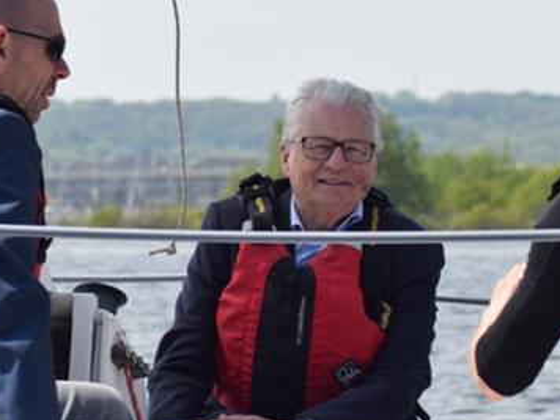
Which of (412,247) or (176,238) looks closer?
(176,238)

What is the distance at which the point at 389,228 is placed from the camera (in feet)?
27.2

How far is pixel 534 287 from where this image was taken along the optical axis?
20.4ft

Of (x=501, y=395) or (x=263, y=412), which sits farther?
(x=263, y=412)

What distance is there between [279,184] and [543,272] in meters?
2.40

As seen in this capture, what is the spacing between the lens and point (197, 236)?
20.9ft

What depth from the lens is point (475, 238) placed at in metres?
6.04

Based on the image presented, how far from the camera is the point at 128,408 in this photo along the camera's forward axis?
7.32 metres

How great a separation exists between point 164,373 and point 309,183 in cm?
48

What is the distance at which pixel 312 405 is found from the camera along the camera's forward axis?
8032 mm

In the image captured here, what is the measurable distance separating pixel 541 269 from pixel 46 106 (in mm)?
1230

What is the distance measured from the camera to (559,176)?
6.47 metres

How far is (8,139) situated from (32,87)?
38 centimetres

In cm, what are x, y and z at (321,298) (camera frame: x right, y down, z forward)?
(8, 17, 798)

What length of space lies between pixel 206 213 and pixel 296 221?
22cm

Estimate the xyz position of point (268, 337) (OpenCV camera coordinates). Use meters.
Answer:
(-0.02, 0.24, 8.02)

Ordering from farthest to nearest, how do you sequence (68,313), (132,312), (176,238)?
(132,312) > (68,313) > (176,238)

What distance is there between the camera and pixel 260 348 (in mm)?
8031

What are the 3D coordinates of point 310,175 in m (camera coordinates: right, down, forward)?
(0.06, -0.07, 8.25)

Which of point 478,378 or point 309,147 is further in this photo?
point 309,147

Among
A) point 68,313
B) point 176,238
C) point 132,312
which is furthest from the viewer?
point 132,312

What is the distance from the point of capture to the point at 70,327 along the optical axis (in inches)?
314

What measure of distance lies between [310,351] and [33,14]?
4.30ft
